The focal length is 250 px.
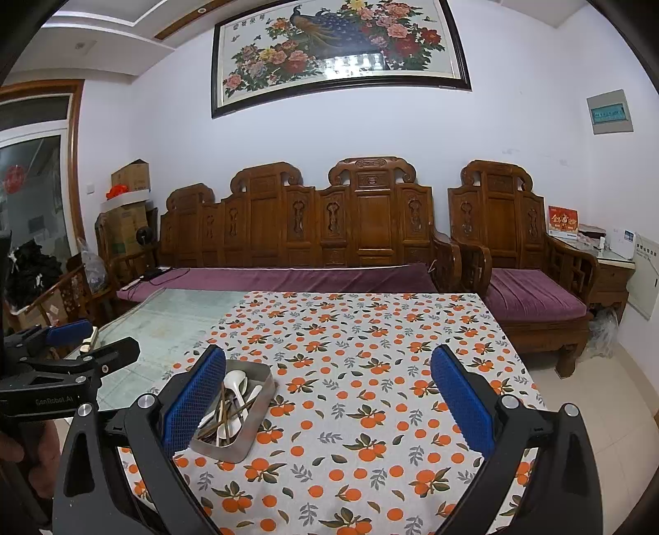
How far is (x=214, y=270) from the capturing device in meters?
1.65

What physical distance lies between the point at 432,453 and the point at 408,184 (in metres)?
1.38

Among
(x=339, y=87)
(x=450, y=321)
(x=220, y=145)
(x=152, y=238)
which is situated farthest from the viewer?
(x=152, y=238)

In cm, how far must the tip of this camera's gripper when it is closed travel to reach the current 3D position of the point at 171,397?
8.2

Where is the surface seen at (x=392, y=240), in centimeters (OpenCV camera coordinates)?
(37.4, -21.8, 142.6)

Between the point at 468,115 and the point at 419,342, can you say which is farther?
the point at 468,115

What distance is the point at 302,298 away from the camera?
879 millimetres

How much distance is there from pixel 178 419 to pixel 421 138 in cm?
162.8

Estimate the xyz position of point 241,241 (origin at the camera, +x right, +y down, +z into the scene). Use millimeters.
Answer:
(-587, -249, 1654)

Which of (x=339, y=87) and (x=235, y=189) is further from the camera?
(x=235, y=189)

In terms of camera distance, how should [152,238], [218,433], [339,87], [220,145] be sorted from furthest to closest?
1. [152,238]
2. [220,145]
3. [339,87]
4. [218,433]

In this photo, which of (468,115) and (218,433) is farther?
(468,115)

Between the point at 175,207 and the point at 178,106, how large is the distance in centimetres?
91.5

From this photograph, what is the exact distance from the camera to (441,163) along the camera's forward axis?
51.41 inches

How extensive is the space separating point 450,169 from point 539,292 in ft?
2.87

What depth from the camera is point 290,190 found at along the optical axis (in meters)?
1.54

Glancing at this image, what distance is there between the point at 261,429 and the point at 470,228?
1.45 meters

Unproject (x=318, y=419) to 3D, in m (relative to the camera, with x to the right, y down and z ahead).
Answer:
(-0.016, 0.249, 0.398)

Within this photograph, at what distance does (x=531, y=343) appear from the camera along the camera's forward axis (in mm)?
801

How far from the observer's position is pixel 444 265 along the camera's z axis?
1035mm

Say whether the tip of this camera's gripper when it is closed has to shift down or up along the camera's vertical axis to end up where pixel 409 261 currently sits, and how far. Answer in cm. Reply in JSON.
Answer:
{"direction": "up", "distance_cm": 12.8}

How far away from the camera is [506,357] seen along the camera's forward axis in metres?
0.47

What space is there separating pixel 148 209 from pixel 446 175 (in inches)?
97.13

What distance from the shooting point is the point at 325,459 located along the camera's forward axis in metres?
0.32

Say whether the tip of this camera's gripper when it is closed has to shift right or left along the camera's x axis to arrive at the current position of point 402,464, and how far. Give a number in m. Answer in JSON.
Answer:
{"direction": "right", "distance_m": 0.110}

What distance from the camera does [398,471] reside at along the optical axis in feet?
0.92

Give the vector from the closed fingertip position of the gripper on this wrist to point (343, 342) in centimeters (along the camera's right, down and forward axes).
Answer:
(3.7, 12.4, 48.4)
